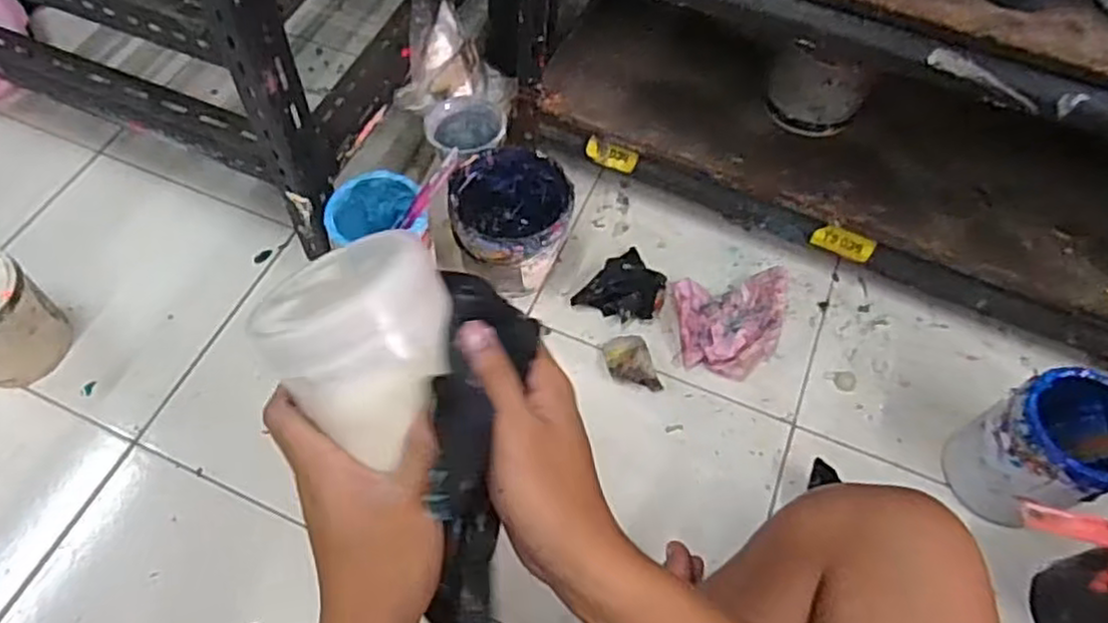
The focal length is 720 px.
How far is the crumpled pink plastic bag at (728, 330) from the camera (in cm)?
76.1
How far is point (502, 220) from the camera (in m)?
0.726
